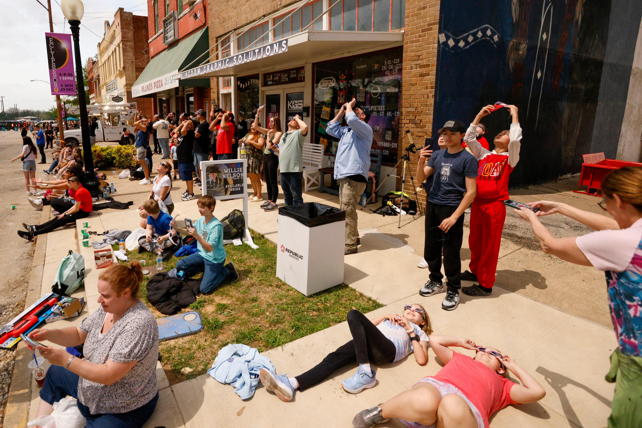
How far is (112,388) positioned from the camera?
2.57 m

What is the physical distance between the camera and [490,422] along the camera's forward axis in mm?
2873

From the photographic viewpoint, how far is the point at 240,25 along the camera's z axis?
14508 millimetres

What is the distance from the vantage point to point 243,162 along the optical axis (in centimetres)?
680

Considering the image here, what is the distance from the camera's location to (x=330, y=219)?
4.73 m

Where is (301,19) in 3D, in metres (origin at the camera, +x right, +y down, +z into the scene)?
(-0.56, -5.68, 11.71)

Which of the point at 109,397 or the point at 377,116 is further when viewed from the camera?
the point at 377,116

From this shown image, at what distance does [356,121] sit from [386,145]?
388cm

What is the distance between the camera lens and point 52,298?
3.45m

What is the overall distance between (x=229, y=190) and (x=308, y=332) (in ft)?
11.0

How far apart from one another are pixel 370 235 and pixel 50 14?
827 inches

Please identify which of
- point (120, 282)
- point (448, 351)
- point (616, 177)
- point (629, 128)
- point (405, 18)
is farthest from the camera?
point (629, 128)

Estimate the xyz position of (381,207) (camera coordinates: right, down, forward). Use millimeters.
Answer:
(1296, -134, 8570)

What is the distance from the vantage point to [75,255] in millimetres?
5273

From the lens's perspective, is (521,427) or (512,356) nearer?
(521,427)

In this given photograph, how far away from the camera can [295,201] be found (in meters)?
7.81

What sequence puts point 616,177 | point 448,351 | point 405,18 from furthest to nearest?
point 405,18 > point 448,351 > point 616,177

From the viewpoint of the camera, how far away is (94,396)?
2.55m

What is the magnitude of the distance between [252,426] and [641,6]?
58.0 feet

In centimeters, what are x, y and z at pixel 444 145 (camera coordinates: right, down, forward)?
(137, -75, 443)

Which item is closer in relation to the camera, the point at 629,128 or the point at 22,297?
the point at 22,297

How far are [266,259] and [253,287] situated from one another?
0.94 meters

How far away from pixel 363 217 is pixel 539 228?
5.75 meters
